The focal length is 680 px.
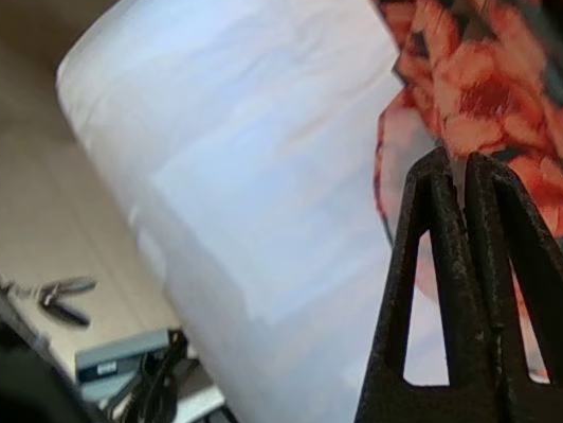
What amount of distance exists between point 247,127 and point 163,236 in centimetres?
16.3

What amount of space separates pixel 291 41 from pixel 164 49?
16.9cm

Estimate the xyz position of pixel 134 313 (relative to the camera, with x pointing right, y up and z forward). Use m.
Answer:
(-0.311, -0.221, 1.576)

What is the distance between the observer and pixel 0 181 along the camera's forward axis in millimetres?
1831

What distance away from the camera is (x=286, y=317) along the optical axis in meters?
0.74

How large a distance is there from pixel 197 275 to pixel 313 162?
0.609 ft

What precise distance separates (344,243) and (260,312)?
0.387 feet

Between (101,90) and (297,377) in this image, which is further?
(101,90)

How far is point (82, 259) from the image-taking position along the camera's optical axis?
1.67 m

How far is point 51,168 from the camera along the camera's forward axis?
5.886 feet

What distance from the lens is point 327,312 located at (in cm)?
71.6

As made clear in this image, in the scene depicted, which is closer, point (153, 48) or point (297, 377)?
point (297, 377)

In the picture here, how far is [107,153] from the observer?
2.953 ft

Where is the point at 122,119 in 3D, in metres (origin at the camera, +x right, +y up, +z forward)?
(-0.192, 0.115, 0.892)

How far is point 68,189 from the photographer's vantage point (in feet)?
5.76

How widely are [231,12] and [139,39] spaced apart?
5.02 inches

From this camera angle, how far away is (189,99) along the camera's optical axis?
85.2 cm

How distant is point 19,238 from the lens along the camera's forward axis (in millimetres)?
1750

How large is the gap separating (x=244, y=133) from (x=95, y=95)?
8.95 inches

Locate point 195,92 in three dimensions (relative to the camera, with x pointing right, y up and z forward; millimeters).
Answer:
(-100, 143, 849)
